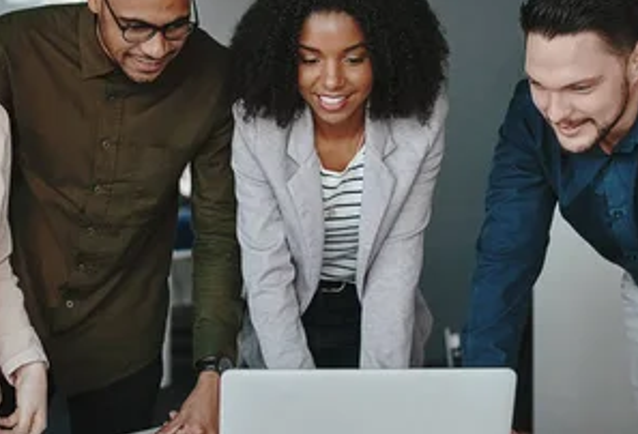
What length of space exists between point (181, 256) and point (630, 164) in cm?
422

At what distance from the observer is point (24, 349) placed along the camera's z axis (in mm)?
2139

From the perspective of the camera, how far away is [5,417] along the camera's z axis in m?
2.24

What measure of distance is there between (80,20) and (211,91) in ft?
0.92

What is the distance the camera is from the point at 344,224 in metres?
2.45

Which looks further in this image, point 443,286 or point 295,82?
point 443,286

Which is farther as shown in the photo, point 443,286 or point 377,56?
point 443,286

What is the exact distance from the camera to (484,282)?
225 centimetres

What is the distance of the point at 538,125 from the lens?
2.25 meters

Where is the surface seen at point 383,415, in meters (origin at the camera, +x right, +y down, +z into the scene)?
(0.08, 0.23, 1.55)

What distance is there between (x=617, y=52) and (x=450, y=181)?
12.8 ft

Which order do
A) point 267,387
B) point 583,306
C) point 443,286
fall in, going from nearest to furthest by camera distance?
point 267,387, point 583,306, point 443,286

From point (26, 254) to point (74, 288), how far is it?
11 centimetres

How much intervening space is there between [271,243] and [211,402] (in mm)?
315

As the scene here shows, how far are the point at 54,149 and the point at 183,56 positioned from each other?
0.31 metres

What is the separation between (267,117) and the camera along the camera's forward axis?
2397 mm

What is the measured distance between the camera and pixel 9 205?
2.40m

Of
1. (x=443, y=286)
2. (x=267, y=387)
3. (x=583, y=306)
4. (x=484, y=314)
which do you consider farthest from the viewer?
(x=443, y=286)

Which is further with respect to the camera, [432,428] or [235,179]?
[235,179]

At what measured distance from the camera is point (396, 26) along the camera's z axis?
236 cm

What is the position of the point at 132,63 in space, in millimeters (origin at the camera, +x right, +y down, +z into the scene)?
(-329, -271, 2293)

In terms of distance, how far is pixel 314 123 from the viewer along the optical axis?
242 cm

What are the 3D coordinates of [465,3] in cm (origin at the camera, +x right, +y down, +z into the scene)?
(66, -96, 590)
